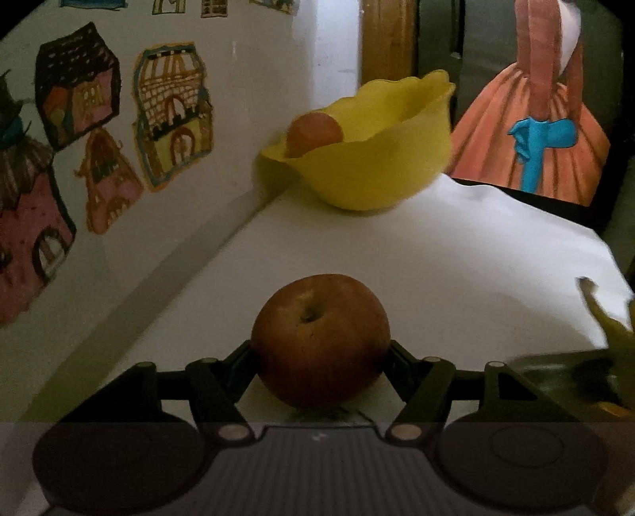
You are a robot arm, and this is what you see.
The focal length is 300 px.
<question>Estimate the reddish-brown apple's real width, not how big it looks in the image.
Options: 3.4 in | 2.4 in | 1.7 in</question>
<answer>2.4 in</answer>
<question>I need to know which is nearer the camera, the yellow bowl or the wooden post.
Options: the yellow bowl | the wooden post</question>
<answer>the yellow bowl</answer>
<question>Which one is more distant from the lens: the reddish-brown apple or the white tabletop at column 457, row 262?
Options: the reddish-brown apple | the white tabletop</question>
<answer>the white tabletop</answer>
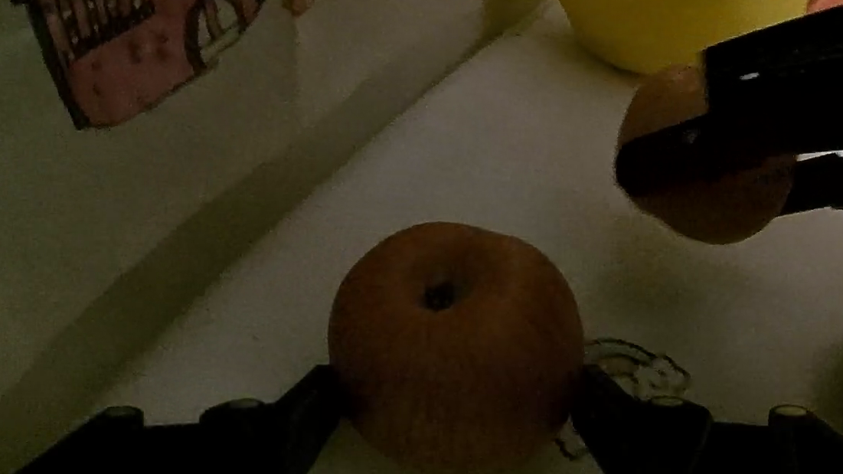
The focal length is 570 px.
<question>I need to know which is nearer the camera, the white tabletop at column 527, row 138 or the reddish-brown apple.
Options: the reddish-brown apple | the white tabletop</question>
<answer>the reddish-brown apple</answer>
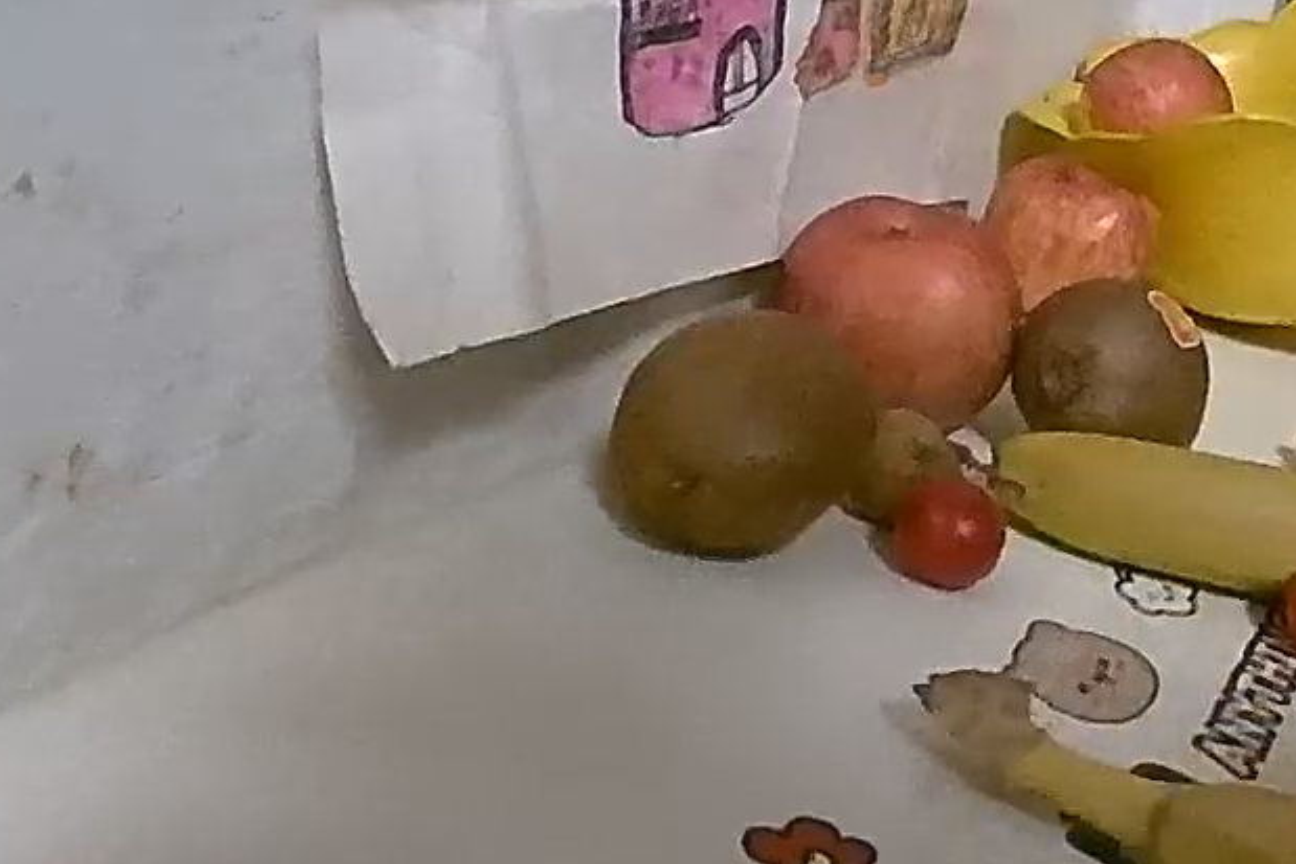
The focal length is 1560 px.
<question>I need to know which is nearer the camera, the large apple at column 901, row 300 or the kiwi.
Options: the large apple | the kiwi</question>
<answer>the kiwi</answer>
